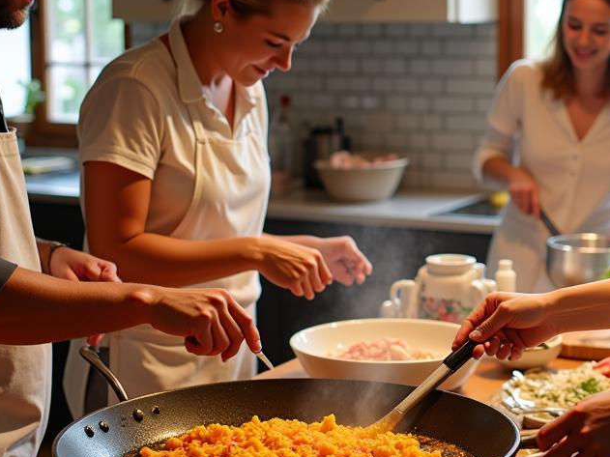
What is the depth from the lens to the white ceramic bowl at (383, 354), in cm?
236.1
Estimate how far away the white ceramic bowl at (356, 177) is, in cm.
478.5
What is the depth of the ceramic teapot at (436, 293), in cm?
260.2
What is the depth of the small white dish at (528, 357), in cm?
243.9
